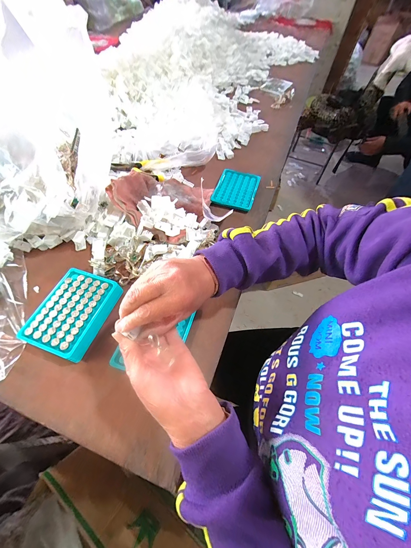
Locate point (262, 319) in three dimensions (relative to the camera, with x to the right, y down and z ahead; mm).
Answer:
(292, 233, 1171)

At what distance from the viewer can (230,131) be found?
66.9 centimetres

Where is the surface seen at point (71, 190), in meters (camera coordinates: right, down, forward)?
(-0.241, -0.149, 0.410)

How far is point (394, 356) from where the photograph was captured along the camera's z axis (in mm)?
178

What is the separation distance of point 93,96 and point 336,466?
0.95 meters

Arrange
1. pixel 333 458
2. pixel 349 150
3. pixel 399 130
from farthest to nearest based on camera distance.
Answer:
pixel 349 150, pixel 399 130, pixel 333 458

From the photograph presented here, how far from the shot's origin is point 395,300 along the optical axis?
0.20 metres

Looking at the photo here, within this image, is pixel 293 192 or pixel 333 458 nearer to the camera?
pixel 333 458

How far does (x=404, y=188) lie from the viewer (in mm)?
1203

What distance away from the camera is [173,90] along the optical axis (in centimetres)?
76.3

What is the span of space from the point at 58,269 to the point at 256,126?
0.69 metres

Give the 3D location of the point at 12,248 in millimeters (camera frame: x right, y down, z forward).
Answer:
(-377, -49, 444)

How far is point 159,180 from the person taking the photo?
0.54 metres

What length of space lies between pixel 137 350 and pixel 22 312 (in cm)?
27.2

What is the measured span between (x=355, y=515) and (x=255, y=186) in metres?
0.56

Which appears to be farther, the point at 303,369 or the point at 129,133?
the point at 129,133

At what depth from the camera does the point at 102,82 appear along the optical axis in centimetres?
70.2

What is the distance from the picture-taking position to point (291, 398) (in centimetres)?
25.9

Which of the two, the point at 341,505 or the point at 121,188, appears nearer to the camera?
the point at 341,505

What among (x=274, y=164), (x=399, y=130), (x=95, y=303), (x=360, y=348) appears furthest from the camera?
(x=399, y=130)

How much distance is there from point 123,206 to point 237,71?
88.1cm

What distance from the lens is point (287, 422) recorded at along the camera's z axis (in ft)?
0.79

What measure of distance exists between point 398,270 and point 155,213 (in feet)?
1.28
